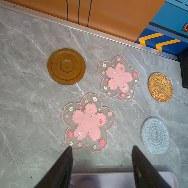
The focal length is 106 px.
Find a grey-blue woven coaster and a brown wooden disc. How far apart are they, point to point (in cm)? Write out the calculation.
Grey-blue woven coaster: at (155, 135), depth ~ 34.3 cm
Brown wooden disc: at (65, 66), depth ~ 32.0 cm
Gap across the image ~ 34.9 cm
Depth gap = 34.3 - 32.0 = 2.3 cm
Distance = sqrt(gap across the image**2 + depth gap**2) = sqrt(34.9**2 + 2.3**2) = 35.0 cm
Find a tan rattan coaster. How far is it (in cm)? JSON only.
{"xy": [160, 87], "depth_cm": 39.5}
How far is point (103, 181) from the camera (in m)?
0.276
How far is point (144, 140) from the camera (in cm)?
32.9
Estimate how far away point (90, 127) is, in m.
0.301
